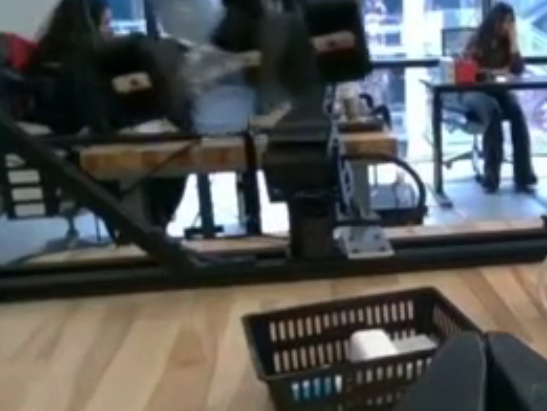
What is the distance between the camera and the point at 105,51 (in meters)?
0.50

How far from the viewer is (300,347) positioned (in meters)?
0.53

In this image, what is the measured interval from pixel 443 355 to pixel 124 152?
1.73m

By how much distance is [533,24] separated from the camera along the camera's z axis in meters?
4.31

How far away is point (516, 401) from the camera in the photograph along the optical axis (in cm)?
7.7

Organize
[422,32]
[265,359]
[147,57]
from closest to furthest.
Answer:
[147,57], [265,359], [422,32]

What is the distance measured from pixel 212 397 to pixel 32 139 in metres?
0.36

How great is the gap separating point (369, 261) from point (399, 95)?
3.73 m

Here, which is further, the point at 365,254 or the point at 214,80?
the point at 365,254

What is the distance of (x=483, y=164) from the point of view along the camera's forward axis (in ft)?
13.11

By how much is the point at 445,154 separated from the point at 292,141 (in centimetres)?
353.8

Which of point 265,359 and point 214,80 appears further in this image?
point 265,359

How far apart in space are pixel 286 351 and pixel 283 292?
0.19 m

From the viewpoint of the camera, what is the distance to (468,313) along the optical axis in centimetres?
61.6

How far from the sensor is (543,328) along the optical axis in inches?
22.28

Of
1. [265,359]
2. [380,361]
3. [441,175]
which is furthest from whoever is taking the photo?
[441,175]

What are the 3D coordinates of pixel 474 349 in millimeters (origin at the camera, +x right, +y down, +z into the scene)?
(28, 20, 92)

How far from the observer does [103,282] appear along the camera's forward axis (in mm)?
768

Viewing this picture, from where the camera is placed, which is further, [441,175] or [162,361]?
[441,175]

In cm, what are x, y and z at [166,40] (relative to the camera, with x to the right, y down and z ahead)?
(-6.6, -10.7, 48.2)

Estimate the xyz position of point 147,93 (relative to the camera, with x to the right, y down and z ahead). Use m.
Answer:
(-0.084, -0.078, 0.515)

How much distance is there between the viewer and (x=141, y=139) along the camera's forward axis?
6.096 ft

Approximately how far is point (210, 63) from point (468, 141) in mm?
3816
